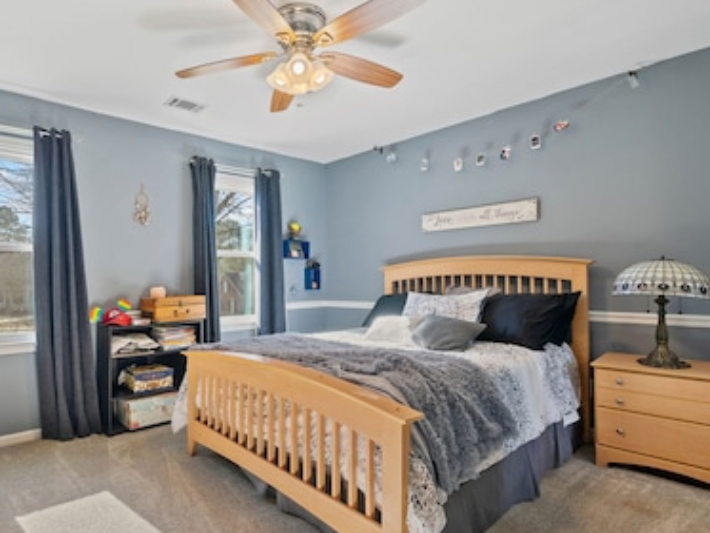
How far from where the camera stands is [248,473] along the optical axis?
7.77 feet

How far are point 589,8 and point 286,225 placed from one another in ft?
10.3

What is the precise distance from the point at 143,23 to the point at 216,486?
8.37 ft

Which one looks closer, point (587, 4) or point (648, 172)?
point (587, 4)

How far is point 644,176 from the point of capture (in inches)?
133

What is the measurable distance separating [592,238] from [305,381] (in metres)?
2.55

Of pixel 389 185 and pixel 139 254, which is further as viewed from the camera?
pixel 389 185

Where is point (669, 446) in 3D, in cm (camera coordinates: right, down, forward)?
(169, 100, 283)

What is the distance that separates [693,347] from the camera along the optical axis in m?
3.20

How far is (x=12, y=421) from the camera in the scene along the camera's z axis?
2858 millimetres

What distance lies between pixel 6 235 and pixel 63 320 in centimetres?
76

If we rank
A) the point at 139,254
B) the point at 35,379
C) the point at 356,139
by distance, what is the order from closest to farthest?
the point at 35,379
the point at 139,254
the point at 356,139

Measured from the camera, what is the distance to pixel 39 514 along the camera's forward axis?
6.65 ft

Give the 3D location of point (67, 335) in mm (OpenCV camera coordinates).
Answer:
(-2138, 515, 3052)

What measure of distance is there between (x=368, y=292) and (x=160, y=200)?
91.0 inches

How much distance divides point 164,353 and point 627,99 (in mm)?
3816

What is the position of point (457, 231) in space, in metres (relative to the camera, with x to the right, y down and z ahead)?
(0.86, -0.31, 4.25)

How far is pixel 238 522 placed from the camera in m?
2.10

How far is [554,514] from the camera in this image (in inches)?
94.7

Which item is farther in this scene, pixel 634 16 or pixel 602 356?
pixel 602 356

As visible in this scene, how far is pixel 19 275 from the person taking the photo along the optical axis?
9.93ft

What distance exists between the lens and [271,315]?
455 cm

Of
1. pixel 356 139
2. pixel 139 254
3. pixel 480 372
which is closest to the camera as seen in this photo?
pixel 480 372
